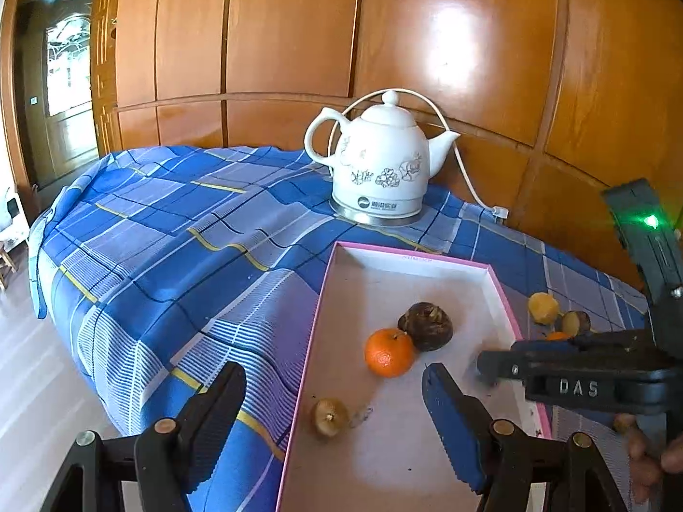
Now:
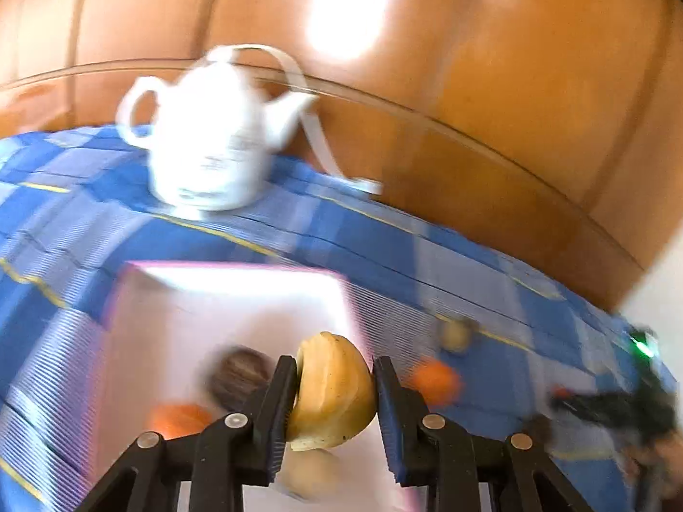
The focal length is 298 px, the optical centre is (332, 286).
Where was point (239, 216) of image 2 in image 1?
[403, 225]
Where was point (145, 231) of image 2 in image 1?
[330, 226]
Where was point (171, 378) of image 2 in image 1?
[366, 323]
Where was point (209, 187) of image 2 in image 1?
[384, 199]
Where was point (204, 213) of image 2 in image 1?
[377, 220]
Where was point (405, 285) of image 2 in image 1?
[532, 287]
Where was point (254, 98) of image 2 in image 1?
[419, 134]
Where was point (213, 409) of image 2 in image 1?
hidden
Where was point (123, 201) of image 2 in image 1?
[304, 205]
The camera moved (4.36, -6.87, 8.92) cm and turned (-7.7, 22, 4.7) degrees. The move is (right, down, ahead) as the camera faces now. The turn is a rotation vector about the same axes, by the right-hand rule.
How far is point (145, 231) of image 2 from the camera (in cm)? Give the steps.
Match in image 1: (330, 226)
Lens distortion: too large to triangulate
Depth by eye ≈ 27.7 cm
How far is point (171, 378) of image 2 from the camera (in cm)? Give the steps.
Match in image 1: (366, 323)
Lens distortion: too large to triangulate
Depth by eye ≈ 18.7 cm
